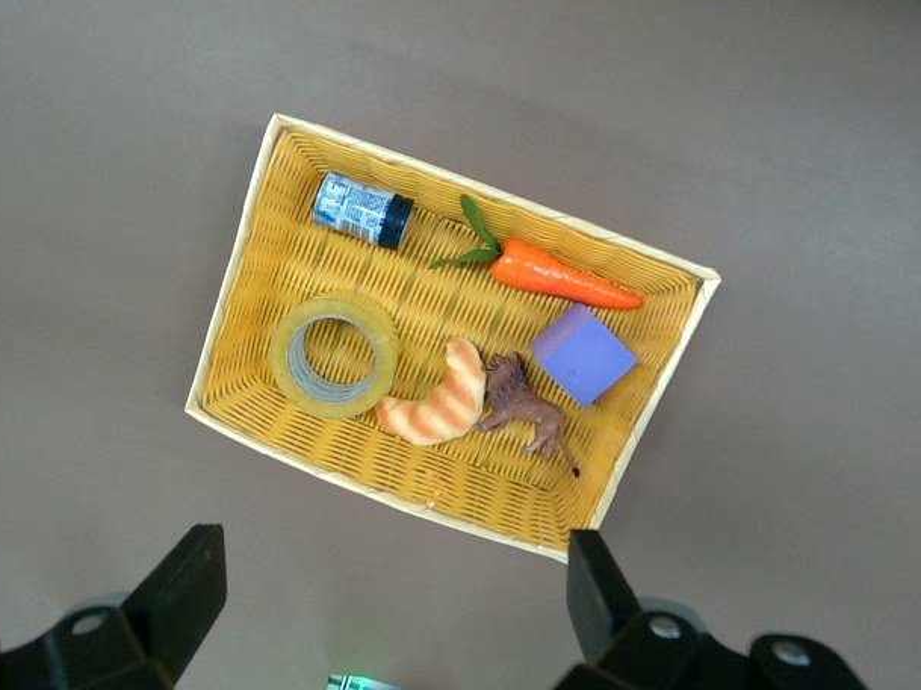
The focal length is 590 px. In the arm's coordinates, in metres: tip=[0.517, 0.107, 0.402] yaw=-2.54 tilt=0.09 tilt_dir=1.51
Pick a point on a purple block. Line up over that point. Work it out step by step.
Purple block: pixel (576, 350)
Going straight down, the gripper lands at: (447, 315)
Offset right in the picture ≈ 0.111 m
Offset up in the picture ≈ -0.020 m
Picture right, in the arm's axes = (cos(yaw), sin(yaw)) = (cos(-2.54), sin(-2.54)) = (-0.824, -0.566)
Picture up, in the arm's axes = (-sin(yaw), cos(yaw)) = (0.566, -0.824)
Move = offset right × picture right + offset up × picture up = 0.111 × (-0.824, -0.566) + (-0.020) × (0.566, -0.824) = (-0.103, -0.046) m
Goal = tip + move = (0.517, 0.107) + (-0.103, -0.046) = (0.414, 0.061) m
Length of the move = √((-0.103)² + (-0.046)²) = 0.113 m
Lined up already (within 0.02 m)? 0.113 ≥ 0.02, so no
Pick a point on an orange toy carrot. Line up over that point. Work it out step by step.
Orange toy carrot: pixel (525, 267)
Going straight down, the gripper lands at: (447, 315)
Offset right in the picture ≈ 0.069 m
Offset up in the picture ≈ 0.048 m
Picture right, in the arm's axes = (cos(yaw), sin(yaw)) = (cos(-2.54), sin(-2.54)) = (-0.824, -0.566)
Picture up, in the arm's axes = (-sin(yaw), cos(yaw)) = (0.566, -0.824)
Move = offset right × picture right + offset up × picture up = 0.069 × (-0.824, -0.566) + 0.048 × (0.566, -0.824) = (-0.030, -0.079) m
Goal = tip + move = (0.517, 0.107) + (-0.030, -0.079) = (0.487, 0.028) m
Length of the move = √((-0.030)² + (-0.079)²) = 0.085 m
Lined up already (within 0.02 m)? 0.085 ≥ 0.02, so no
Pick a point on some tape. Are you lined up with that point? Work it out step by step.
Tape: pixel (324, 398)
Going straight down, the gripper lands at: (447, 315)
Offset right in the picture ≈ -0.111 m
Offset up in the picture ≈ -0.068 m
Picture right, in the arm's axes = (cos(yaw), sin(yaw)) = (cos(-2.54), sin(-2.54)) = (-0.824, -0.566)
Picture up, in the arm's axes = (-sin(yaw), cos(yaw)) = (0.566, -0.824)
Move = offset right × picture right + offset up × picture up = -0.111 × (-0.824, -0.566) + (-0.068) × (0.566, -0.824) = (0.053, 0.119) m
Goal = tip + move = (0.517, 0.107) + (0.053, 0.119) = (0.570, 0.226) m
Length of the move = √(0.053² + 0.119²) = 0.130 m
Lined up (within 0.02 m)? 0.130 ≥ 0.02, so no
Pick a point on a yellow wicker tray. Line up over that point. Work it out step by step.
Yellow wicker tray: pixel (475, 484)
Going straight down, the gripper lands at: (447, 315)
Offset right in the picture ≈ 0.026 m
Offset up in the picture ≈ -0.163 m
Picture right, in the arm's axes = (cos(yaw), sin(yaw)) = (cos(-2.54), sin(-2.54)) = (-0.824, -0.566)
Picture up, in the arm's axes = (-sin(yaw), cos(yaw)) = (0.566, -0.824)
Move = offset right × picture right + offset up × picture up = 0.026 × (-0.824, -0.566) + (-0.163) × (0.566, -0.824) = (-0.114, 0.120) m
Goal = tip + move = (0.517, 0.107) + (-0.114, 0.120) = (0.403, 0.227) m
Length of the move = √((-0.114)² + 0.120²) = 0.166 m
Lined up already (within 0.02 m)? 0.166 ≥ 0.02, so no
